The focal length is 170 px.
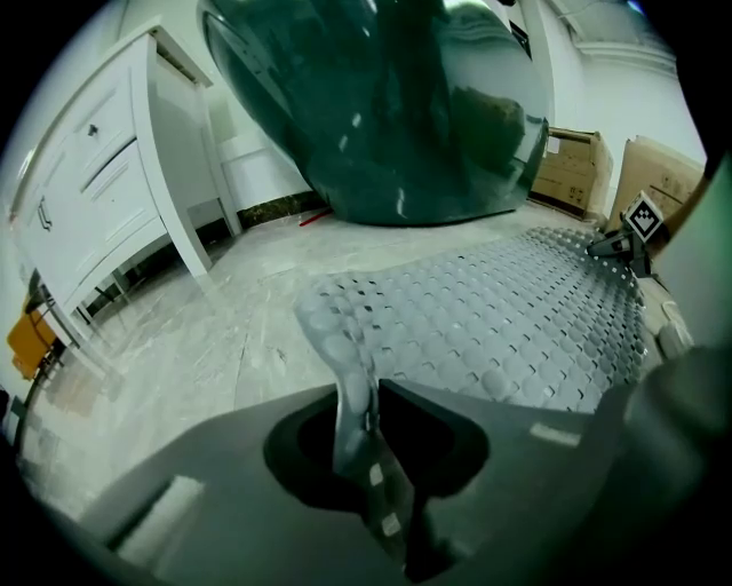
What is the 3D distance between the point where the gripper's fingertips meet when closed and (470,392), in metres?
0.081

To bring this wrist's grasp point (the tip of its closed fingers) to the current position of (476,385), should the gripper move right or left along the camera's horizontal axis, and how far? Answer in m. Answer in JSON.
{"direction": "right", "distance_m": 0.082}

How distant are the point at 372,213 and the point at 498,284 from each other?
12.81 inches

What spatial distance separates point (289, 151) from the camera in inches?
12.75

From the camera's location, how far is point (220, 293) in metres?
0.282

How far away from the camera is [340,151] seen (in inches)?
11.84

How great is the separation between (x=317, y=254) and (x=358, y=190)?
7.21 inches

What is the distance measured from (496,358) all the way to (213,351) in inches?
12.79

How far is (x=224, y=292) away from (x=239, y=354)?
0.185m

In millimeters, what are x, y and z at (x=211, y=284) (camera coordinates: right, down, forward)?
(-365, -21, 318)

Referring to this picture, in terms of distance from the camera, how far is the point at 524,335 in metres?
0.146

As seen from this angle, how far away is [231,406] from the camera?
0.122 metres

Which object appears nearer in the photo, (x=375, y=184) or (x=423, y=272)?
(x=423, y=272)

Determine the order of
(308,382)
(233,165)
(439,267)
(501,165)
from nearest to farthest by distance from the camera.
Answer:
1. (308,382)
2. (439,267)
3. (501,165)
4. (233,165)

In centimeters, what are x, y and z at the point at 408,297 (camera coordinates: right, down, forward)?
(5.0, 0.4, 21.4)

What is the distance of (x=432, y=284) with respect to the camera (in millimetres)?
227

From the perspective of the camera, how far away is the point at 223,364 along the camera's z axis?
15.9cm

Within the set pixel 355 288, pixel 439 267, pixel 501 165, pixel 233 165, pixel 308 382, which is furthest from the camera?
pixel 233 165

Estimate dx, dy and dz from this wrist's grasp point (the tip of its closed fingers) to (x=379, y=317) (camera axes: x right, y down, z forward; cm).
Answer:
(0.4, -2.6, 8.2)

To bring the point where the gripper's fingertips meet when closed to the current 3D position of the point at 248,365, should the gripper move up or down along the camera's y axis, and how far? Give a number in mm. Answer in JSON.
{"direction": "down", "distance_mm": 26}

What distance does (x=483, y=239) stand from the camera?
340 millimetres

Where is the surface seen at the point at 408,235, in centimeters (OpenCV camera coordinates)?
(9.3, -13.5, 38.2)

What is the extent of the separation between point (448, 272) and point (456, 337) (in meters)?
0.118

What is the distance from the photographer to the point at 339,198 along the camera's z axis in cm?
41.3

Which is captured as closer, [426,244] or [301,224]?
[426,244]

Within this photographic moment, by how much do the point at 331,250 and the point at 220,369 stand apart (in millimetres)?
289

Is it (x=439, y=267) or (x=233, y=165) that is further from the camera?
(x=233, y=165)
